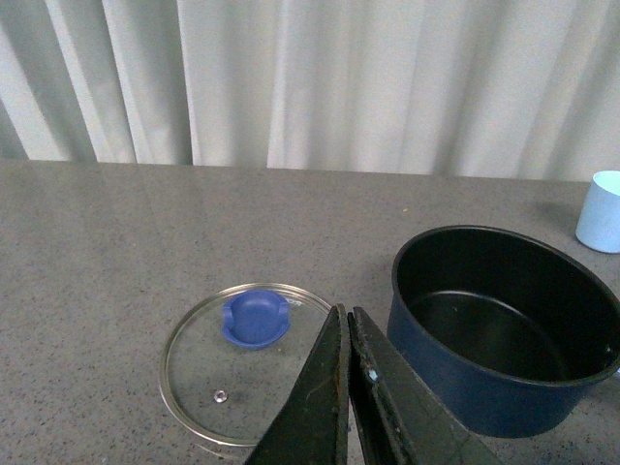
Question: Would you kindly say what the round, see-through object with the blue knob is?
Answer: It is a glass lid with a metal rim.

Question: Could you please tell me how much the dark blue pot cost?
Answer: Can't tell from the photo

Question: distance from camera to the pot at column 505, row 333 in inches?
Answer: 14.4 inches.

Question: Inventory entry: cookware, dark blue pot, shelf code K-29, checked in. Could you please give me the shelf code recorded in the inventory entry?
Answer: K-29

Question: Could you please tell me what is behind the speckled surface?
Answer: A white curtain

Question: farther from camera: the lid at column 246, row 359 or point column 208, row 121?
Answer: Point column 208, row 121.

